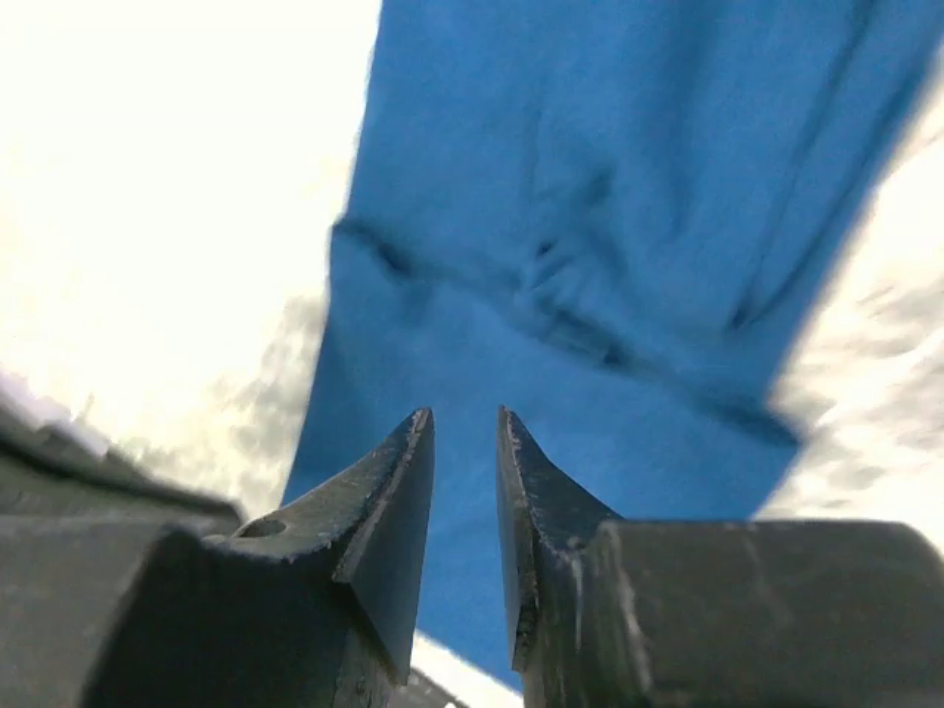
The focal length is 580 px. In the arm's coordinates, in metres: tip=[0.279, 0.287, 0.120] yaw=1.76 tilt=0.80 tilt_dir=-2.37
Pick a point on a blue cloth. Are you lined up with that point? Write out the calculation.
Blue cloth: at (608, 192)
Where the gripper would land if lowered straight down: (596, 347)
Gap right in the picture ≈ 0.000 m
Gap up in the picture ≈ 0.060 m
Picture right, in the arm's axes = (cos(yaw), sin(yaw)) = (cos(1.76), sin(1.76)) = (-0.188, 0.982)
Picture up, in the arm's axes = (-sin(yaw), cos(yaw)) = (-0.982, -0.188)
Move = gap right × picture right + gap up × picture up = 0.000 × (-0.188, 0.982) + 0.060 × (-0.982, -0.188) = (-0.059, -0.011) m
Goal = tip + move = (0.279, 0.287) + (-0.059, -0.011) = (0.220, 0.276) m
Length of the move = √((-0.059)² + (-0.011)²) = 0.060 m
Lined up (within 0.02 m)? 0.060 ≥ 0.02, so no
